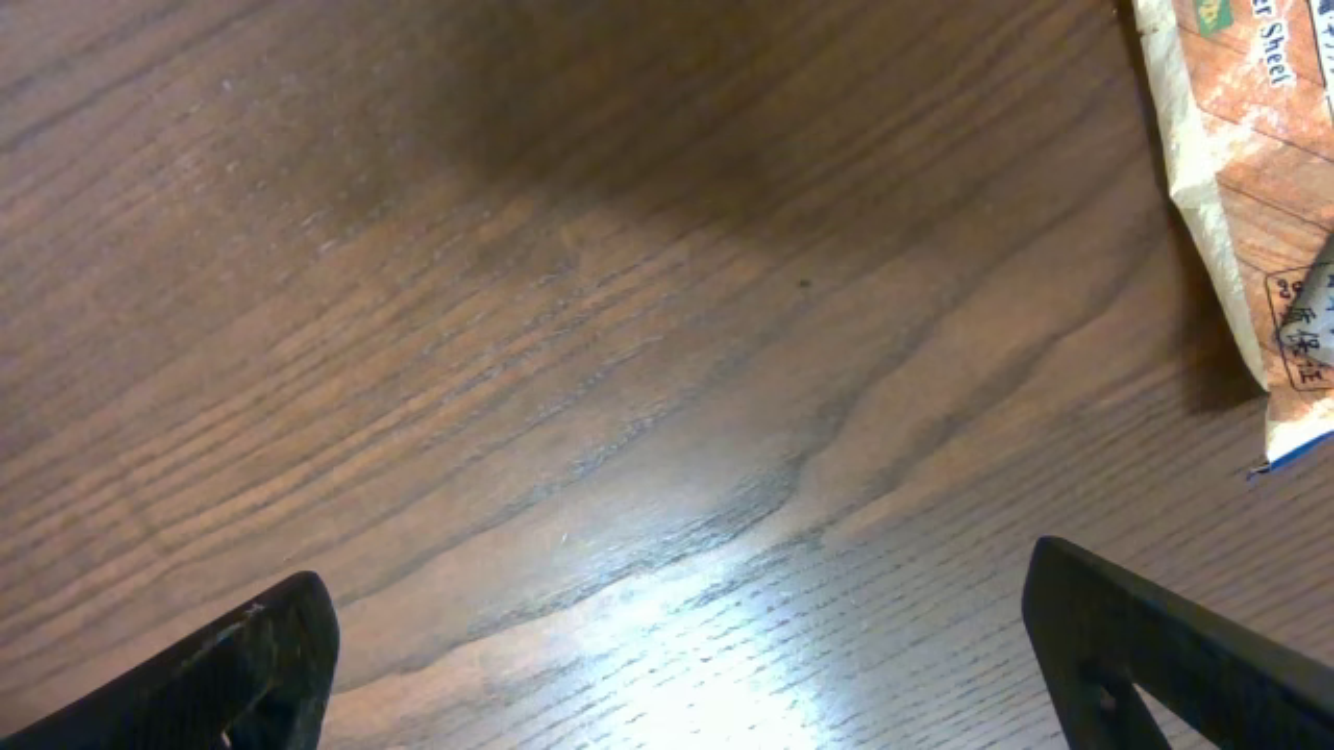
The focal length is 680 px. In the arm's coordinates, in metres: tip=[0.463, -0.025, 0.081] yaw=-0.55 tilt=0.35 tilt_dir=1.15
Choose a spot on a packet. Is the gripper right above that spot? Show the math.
Packet: pixel (1239, 53)
Where the gripper would land: (677, 475)
Error right in the picture ≈ 0.121 m
Error up in the picture ≈ 0.100 m
Picture right, in the arm's axes = (cos(yaw), sin(yaw)) = (cos(-0.55), sin(-0.55)) = (0.853, -0.523)
Picture up, in the arm's axes = (-sin(yaw), cos(yaw)) = (0.523, 0.853)
Move = error right × picture right + error up × picture up = 0.121 × (0.853, -0.523) + 0.100 × (0.523, 0.853) = (0.156, 0.022) m
Goal = tip + move = (0.463, -0.025) + (0.156, 0.022) = (0.619, -0.003) m
Length of the move = √(0.156² + 0.022²) = 0.158 m
Lined up (within 0.02 m)? 0.158 ≥ 0.02, so no
